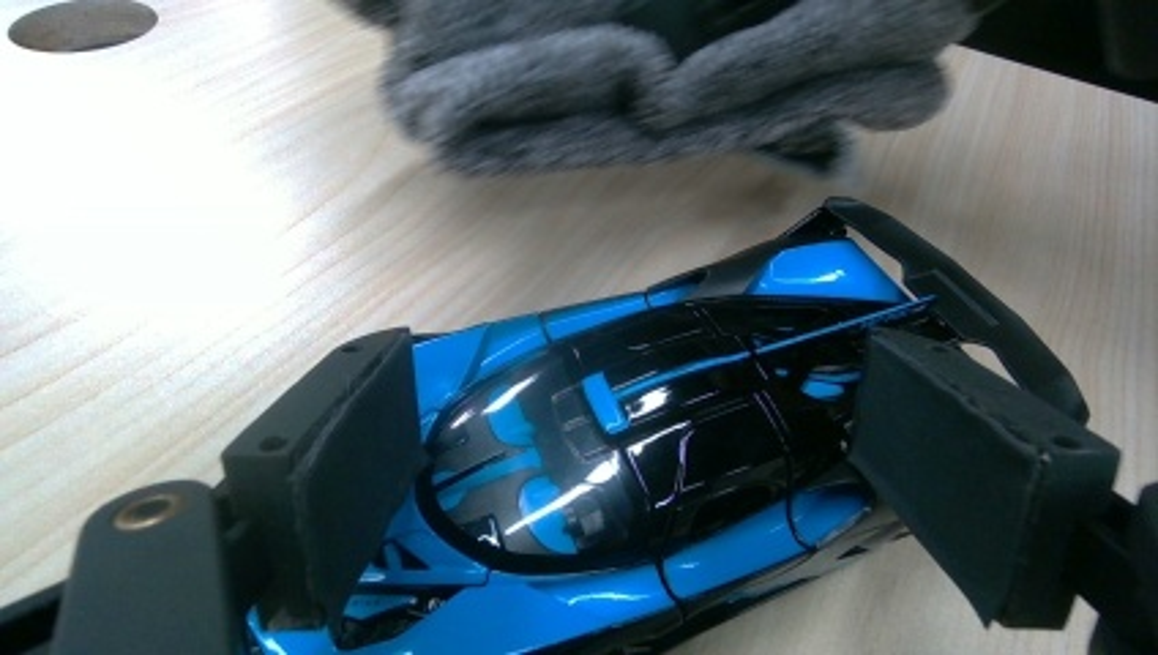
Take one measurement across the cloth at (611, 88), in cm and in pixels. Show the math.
Actual size ~ 13.4 cm
Endpoints: (383, 88), (946, 88)
Size in pixels = 946 - 383 = 563 px
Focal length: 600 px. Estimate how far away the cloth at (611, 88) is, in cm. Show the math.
Distance from the camera = focal length * actual size / size in pixels = 600 * 13.4 / 563 = 14.3 cm
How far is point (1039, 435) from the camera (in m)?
0.061
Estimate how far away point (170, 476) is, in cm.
12.0
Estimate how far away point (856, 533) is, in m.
0.098
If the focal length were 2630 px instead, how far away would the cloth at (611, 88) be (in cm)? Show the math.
Distance from the camera = focal length * actual size / size in pixels = 2630 * 13.4 / 563 = 62.6 cm
